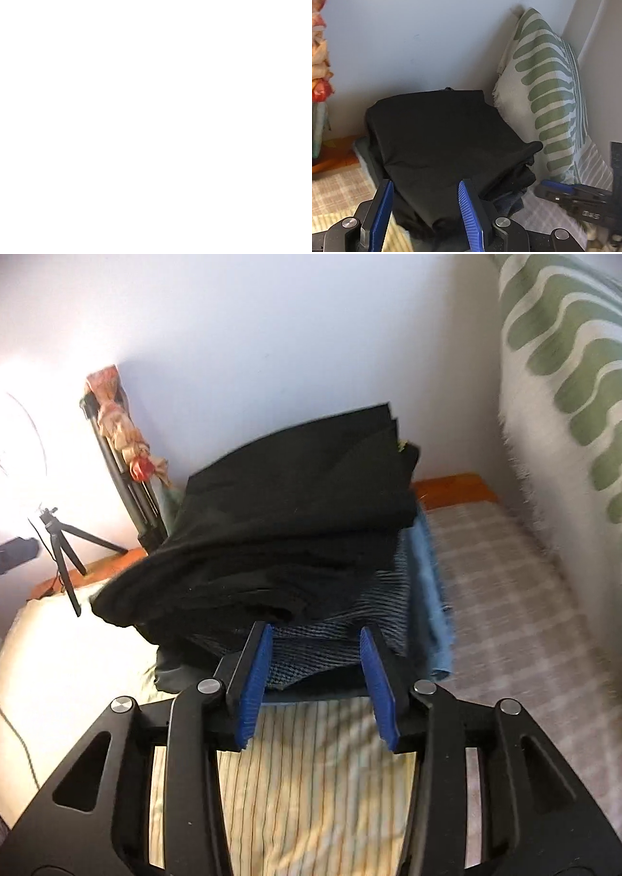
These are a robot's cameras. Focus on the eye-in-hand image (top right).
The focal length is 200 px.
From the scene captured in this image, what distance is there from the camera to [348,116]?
334mm

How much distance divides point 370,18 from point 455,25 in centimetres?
18.4

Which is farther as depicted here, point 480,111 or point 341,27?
point 480,111

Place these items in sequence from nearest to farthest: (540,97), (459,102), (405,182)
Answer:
(405,182) → (459,102) → (540,97)

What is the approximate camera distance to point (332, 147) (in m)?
0.318

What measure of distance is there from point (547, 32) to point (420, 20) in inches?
14.12

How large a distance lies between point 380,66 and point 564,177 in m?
0.519

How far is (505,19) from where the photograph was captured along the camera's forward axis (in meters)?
0.479

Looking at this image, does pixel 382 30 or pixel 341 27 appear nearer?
pixel 341 27

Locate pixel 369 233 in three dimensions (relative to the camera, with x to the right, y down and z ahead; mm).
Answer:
(-36, 42, 63)

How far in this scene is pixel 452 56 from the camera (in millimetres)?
434

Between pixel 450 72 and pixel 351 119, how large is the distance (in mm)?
245

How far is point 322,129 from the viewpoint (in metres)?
0.235

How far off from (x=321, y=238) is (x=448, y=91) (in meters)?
0.335

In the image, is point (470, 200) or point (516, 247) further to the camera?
point (470, 200)

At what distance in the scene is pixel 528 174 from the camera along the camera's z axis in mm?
261

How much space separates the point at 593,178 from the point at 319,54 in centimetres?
101.8

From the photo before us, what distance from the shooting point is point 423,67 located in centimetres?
39.6

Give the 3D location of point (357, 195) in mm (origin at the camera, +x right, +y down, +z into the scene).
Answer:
(-167, 110, 266)

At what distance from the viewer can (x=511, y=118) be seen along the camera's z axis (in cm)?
55.7

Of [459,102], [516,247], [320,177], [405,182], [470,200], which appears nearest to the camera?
[516,247]

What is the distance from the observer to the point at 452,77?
0.481 meters

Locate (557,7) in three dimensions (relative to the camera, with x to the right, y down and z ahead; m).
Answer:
(0.382, -0.460, 0.640)
